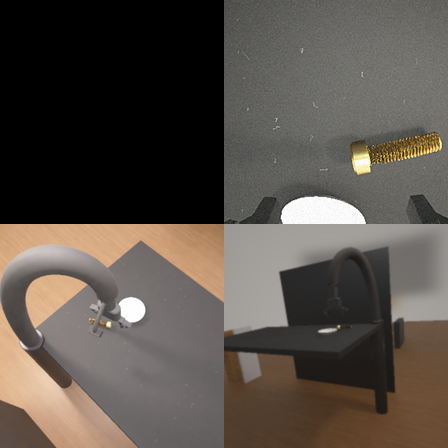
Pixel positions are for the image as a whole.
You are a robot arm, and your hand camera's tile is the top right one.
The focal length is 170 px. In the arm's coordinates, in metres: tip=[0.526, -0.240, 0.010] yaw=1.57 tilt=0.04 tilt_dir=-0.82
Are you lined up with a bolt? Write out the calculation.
Bolt: pixel (393, 150)
Where the gripper would land: (345, 145)
Offset right in the picture ≈ 0.042 m
Offset up in the picture ≈ 0.006 m (measured in the arm's xy plane; from this camera angle, the point appears below the landing spot)
Picture right, in the arm's axes = (cos(yaw), sin(yaw)) = (cos(1.57), sin(1.57)) = (0.001, 1.000)
Picture up, in the arm's axes = (-sin(yaw), cos(yaw)) = (-1.000, 0.001)
Move = offset right * picture right + offset up * picture up = 0.042 * (0.001, 1.000) + 0.006 * (-1.000, 0.001) = (-0.006, 0.042) m
New position = tip + move = (0.526, -0.240) + (-0.006, 0.042) = (0.520, -0.198) m
Length of the move = sqrt((-0.006)^2 + 0.042^2) = 0.042 m
Lined up (within 0.02 m)? 0.042 >= 0.02, so no
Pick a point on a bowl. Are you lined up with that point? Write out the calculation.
Bowl: pixel (323, 220)
Where the gripper would land: (345, 145)
Offset right in the picture ≈ -0.031 m
Offset up in the picture ≈ -0.117 m
Picture right, in the arm's axes = (cos(yaw), sin(yaw)) = (cos(1.57), sin(1.57)) = (0.001, 1.000)
Picture up, in the arm's axes = (-sin(yaw), cos(yaw)) = (-1.000, 0.001)
Move = offset right * picture right + offset up * picture up = -0.031 * (0.001, 1.000) + (-0.117) * (-1.000, 0.001) = (0.117, -0.031) m
New position = tip + move = (0.526, -0.240) + (0.117, -0.031) = (0.643, -0.271) m
Length of the move = sqrt(0.117^2 + (-0.031)^2) = 0.121 m
Lined up (within 0.02 m)? 0.121 >= 0.02, so no
